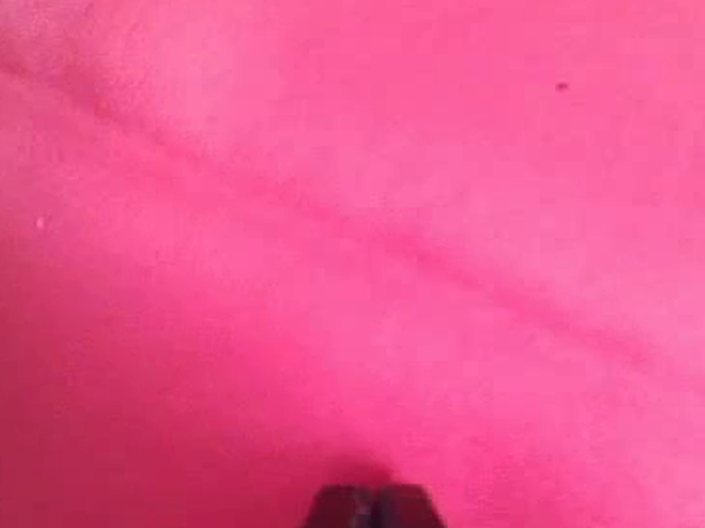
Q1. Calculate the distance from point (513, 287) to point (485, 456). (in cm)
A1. 2.3 centimeters

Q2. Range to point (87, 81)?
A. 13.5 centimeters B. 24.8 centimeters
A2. A

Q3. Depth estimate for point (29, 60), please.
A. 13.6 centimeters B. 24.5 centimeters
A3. A

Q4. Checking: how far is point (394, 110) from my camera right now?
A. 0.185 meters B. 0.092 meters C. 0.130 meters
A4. C

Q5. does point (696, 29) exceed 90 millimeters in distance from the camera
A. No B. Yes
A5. B

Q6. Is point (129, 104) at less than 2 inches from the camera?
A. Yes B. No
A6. B

